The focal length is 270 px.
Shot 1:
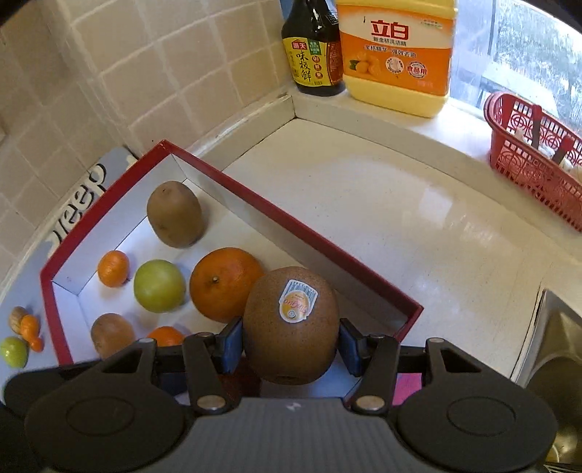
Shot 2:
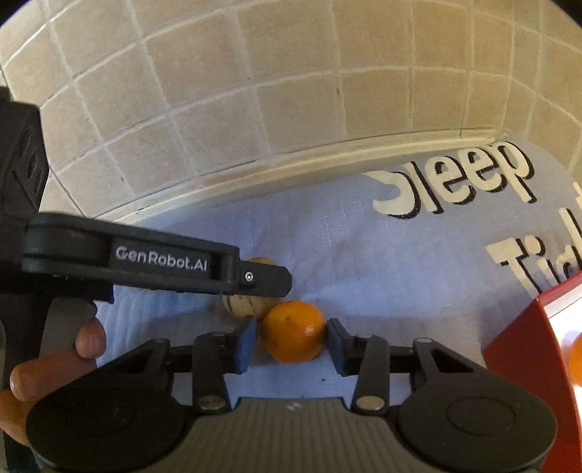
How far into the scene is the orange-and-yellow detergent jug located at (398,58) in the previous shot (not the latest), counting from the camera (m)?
0.237 m

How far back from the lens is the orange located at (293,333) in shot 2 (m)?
0.150 m

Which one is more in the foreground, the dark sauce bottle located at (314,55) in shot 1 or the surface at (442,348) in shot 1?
the surface at (442,348) in shot 1

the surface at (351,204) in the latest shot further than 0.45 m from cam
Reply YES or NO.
NO

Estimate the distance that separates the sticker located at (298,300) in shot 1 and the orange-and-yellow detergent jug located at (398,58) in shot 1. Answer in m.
0.305 m

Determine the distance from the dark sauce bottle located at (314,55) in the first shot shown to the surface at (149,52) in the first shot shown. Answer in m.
0.212 m

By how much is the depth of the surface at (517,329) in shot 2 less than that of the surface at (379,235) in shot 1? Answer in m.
0.169 m

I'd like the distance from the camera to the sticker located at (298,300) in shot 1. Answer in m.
0.112 m

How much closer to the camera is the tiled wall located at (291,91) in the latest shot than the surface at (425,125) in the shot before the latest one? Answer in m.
0.093 m

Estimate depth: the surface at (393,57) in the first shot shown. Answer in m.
0.238 m

